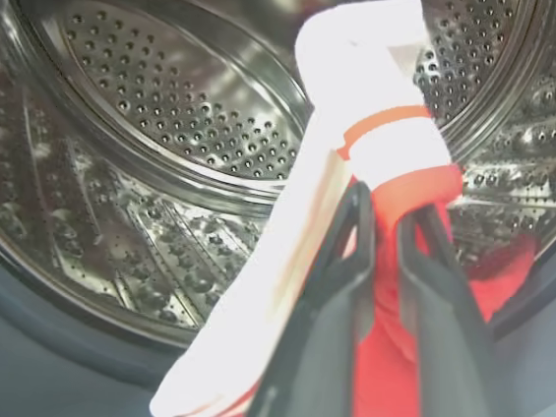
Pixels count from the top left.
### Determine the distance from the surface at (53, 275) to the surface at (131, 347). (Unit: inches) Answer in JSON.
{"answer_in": 2.2}

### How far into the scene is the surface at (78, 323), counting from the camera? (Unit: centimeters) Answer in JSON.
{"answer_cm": 28.0}

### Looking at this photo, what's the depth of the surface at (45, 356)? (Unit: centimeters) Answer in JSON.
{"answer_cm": 24.9}

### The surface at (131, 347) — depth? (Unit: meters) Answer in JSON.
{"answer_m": 0.294}

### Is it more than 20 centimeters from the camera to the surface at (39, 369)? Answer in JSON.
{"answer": true}

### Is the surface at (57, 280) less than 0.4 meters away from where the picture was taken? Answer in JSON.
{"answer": true}

